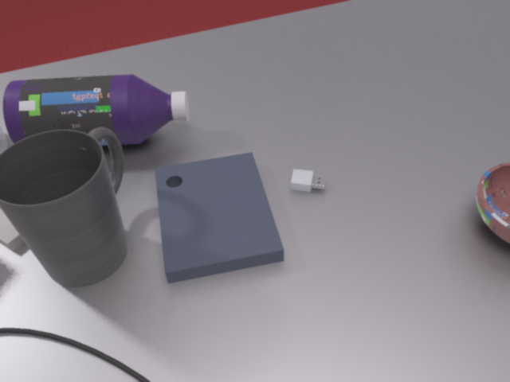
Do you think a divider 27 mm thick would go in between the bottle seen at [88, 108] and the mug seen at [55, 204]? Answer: Yes
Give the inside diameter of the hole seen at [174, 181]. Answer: About 15 mm
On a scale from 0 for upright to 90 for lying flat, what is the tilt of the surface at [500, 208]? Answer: About 89 deg
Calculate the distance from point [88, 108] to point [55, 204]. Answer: About 165 mm
